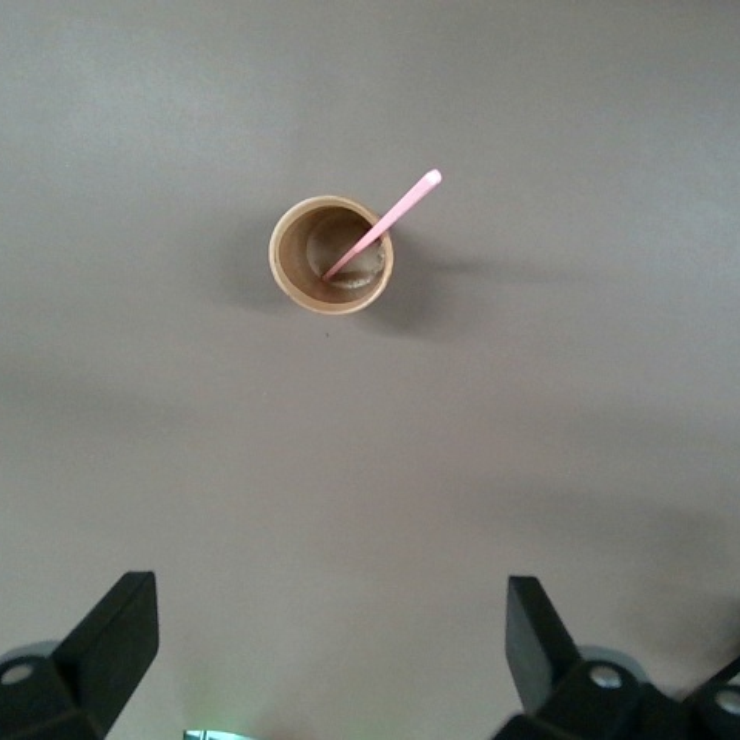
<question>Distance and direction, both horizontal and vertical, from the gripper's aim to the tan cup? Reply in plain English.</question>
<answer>Slide 4 cm left and 14 cm up.</answer>
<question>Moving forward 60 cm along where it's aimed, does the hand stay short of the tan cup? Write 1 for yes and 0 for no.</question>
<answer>0</answer>
